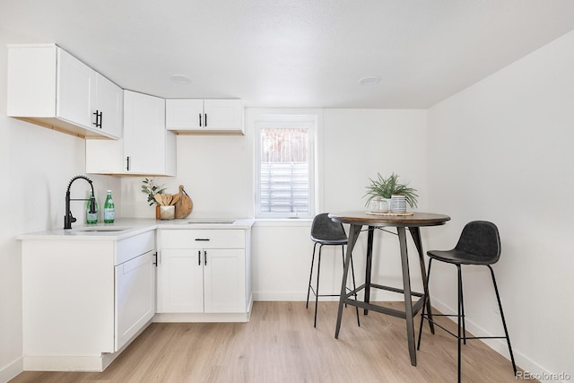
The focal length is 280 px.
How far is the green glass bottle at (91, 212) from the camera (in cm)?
258.6
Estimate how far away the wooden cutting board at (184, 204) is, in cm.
318.9
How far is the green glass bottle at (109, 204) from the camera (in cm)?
273.2
